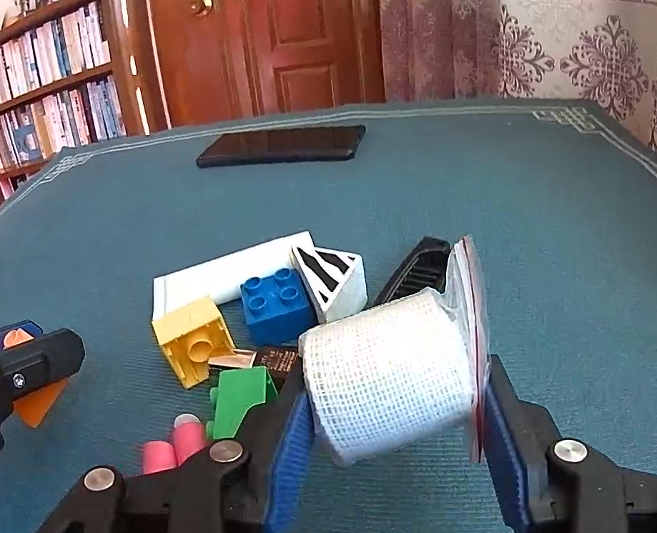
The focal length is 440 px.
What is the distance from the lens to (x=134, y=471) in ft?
0.54

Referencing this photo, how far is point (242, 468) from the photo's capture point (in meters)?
0.08

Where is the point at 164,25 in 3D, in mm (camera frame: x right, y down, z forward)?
(-569, -775, 1218)

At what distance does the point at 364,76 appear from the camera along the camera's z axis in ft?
4.14

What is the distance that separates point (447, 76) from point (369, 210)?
558mm

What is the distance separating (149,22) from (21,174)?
2.532 ft

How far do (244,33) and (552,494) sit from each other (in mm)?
1414

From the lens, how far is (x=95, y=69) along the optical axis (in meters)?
1.14

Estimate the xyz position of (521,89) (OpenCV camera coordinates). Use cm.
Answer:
(24.8, -23.5, 50.4)

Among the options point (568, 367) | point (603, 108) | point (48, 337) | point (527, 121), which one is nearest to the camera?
point (48, 337)

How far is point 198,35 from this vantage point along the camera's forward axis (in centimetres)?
122.5

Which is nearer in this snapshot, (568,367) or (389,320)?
(389,320)

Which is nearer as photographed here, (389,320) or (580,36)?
(389,320)

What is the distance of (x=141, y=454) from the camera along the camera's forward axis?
0.560ft

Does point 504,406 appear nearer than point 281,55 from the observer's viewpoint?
Yes

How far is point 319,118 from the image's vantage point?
49.9 cm

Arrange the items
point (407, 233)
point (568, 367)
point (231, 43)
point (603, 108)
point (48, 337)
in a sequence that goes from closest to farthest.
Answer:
point (48, 337)
point (568, 367)
point (407, 233)
point (603, 108)
point (231, 43)

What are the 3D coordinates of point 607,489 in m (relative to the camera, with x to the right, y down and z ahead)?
(0.046, 0.039, 0.057)

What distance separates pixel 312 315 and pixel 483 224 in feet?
0.44

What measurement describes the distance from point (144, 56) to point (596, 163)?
4.486 ft

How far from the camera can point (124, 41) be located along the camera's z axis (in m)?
1.09

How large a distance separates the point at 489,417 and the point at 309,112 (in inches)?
19.14

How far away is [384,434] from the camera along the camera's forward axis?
10.1 cm
